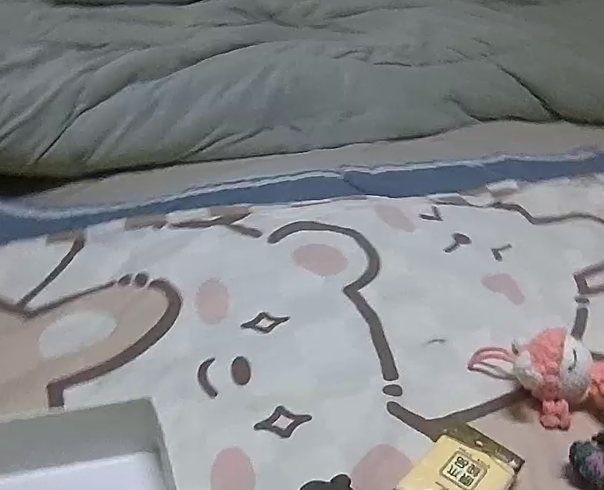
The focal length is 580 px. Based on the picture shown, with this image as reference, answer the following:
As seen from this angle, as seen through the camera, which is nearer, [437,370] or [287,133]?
[437,370]

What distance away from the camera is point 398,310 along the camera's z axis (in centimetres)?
47.4

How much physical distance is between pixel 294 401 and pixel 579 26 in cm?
95.7

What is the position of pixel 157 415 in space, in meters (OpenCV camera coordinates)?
(-0.085, 0.099, 0.326)

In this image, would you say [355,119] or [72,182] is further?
[355,119]

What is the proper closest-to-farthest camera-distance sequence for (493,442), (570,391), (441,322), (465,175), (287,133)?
(493,442), (570,391), (441,322), (465,175), (287,133)

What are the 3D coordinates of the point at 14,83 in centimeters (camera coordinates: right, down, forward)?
(-33.3, -21.2, 62.6)

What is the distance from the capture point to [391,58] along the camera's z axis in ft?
2.64

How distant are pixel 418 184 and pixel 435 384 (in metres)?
0.30

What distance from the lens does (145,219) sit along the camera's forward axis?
551mm

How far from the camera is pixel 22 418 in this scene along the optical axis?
1.023ft

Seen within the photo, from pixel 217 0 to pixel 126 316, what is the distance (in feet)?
2.24

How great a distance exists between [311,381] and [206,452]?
92 millimetres

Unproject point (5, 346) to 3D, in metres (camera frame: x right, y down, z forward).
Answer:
(-0.245, 0.075, 0.434)

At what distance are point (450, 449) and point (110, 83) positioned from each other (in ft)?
1.92

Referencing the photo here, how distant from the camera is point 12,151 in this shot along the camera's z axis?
0.63 m

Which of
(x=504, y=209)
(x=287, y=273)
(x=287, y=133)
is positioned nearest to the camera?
(x=287, y=273)

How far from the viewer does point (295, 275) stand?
0.50 meters

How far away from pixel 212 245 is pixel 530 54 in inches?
24.87

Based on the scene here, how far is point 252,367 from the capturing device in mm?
415

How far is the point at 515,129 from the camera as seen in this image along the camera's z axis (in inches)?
33.09

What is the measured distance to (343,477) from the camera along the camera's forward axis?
0.31 m

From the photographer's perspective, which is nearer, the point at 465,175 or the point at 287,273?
the point at 287,273
